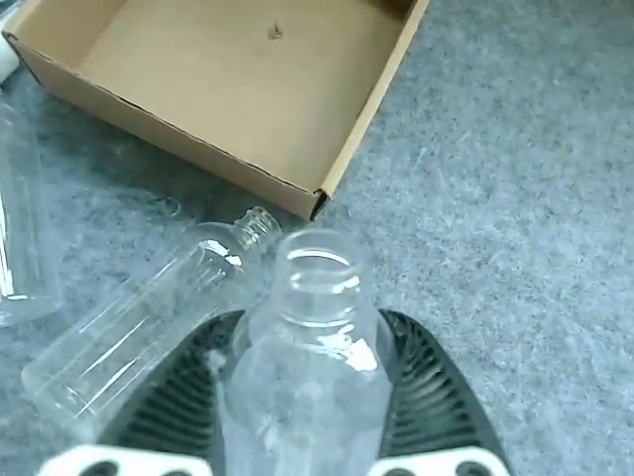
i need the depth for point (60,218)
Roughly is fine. approx. 0.21 metres
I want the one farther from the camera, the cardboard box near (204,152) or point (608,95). point (608,95)
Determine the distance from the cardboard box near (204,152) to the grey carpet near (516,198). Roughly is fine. approx. 0.17 metres
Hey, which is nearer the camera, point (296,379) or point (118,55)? point (296,379)
